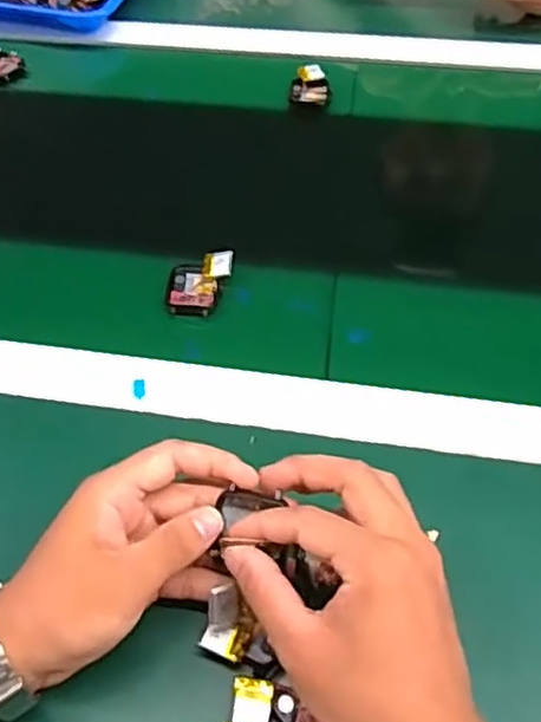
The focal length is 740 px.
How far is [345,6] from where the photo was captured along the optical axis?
0.806 meters

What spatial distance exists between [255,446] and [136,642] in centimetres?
12.9

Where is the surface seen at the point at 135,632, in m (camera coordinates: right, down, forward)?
(-0.068, 0.134, 0.373)

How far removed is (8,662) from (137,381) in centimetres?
19.8

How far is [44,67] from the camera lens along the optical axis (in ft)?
2.300

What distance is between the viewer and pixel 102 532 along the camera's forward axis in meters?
0.340

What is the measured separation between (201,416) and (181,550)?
132 millimetres

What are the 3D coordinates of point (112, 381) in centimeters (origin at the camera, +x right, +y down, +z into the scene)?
(-10.4, 1.2, 47.7)

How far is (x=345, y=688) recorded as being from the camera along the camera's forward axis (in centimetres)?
30.6

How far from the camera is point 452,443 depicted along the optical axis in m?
0.449

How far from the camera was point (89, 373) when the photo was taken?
18.94 inches

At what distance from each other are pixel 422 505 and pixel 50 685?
8.51 inches

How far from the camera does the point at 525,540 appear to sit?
418 millimetres

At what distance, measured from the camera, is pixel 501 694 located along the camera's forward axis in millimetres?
379

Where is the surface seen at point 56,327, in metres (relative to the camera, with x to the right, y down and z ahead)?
(-0.170, -0.027, 0.572)

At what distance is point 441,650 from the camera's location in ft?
1.017
